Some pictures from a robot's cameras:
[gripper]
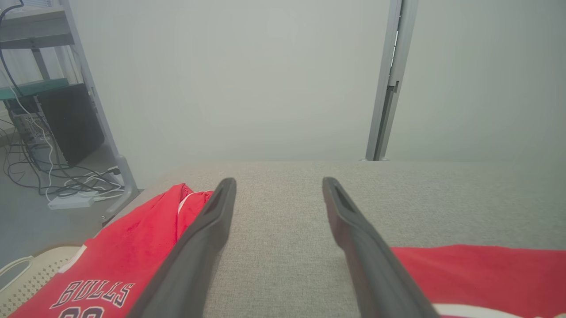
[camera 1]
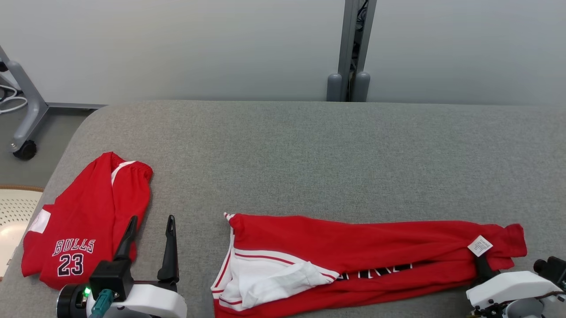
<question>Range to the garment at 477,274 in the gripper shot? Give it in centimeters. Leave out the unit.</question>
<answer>20.5</answer>
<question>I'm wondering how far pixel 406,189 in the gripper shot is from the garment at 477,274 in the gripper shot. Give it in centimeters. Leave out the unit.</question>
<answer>15.7</answer>
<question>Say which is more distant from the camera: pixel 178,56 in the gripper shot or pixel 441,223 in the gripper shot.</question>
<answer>pixel 178,56 in the gripper shot</answer>
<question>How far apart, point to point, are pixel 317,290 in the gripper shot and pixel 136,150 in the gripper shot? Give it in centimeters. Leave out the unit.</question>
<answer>84.5</answer>
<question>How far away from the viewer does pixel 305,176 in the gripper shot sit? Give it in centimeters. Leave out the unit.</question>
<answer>41.3</answer>
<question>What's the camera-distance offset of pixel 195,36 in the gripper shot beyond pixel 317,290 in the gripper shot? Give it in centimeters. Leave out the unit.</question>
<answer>40.9</answer>
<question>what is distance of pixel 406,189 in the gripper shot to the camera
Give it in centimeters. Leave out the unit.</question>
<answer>34.9</answer>
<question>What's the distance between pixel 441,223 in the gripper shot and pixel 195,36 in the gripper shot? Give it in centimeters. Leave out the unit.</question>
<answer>70.9</answer>
